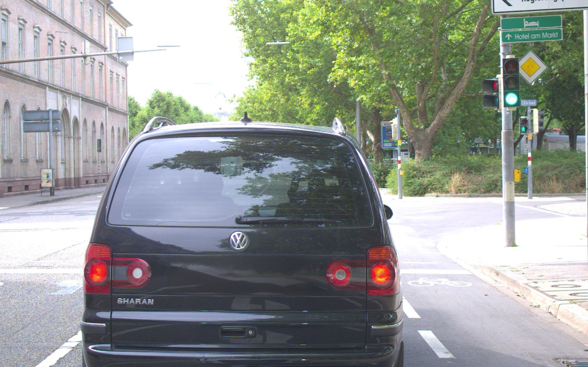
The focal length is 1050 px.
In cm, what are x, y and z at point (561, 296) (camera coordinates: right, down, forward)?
(288, 124, 1122)

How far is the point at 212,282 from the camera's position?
5.15m

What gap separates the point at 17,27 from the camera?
50174 millimetres

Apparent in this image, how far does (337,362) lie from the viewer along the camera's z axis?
16.9 ft

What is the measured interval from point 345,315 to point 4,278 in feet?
30.7

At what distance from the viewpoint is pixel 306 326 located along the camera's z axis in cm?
507

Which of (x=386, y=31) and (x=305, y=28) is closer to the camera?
(x=386, y=31)

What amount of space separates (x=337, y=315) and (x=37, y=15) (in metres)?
51.1

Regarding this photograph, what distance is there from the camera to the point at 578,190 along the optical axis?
1510 inches

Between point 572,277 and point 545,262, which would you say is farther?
point 545,262

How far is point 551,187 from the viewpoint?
38508 millimetres

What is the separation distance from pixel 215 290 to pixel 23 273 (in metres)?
9.51

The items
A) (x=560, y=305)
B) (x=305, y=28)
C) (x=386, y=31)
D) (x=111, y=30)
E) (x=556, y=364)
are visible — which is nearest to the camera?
(x=556, y=364)

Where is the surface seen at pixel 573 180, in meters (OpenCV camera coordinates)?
(10.33, 0.03, 38.56)

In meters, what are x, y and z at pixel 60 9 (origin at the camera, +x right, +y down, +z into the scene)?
(-12.93, -9.42, 58.57)

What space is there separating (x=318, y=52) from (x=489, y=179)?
19949mm

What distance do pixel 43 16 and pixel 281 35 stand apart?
1433 cm

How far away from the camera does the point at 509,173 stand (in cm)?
3917

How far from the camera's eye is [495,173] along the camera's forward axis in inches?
1564

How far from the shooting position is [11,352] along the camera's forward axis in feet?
27.2

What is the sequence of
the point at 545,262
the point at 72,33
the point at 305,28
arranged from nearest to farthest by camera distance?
the point at 545,262 < the point at 305,28 < the point at 72,33

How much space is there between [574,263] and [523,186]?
25.0 meters
